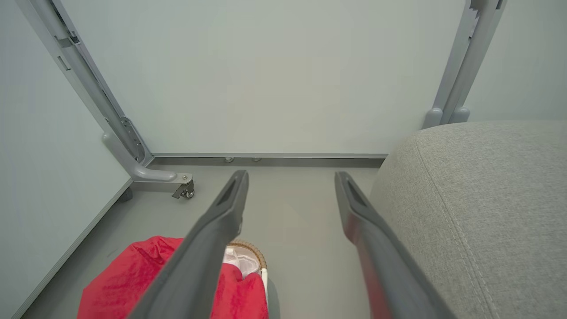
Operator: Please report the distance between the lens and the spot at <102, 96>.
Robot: 65.3 cm
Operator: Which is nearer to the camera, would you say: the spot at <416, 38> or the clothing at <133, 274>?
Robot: the clothing at <133, 274>
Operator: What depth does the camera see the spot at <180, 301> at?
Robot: 5.5 cm
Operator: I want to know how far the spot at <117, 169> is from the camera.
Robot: 66.5 cm
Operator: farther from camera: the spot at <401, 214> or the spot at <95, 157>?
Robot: the spot at <95, 157>
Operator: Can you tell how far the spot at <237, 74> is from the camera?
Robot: 58.4 cm
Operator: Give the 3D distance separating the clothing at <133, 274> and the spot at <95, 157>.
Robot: 38.9 cm
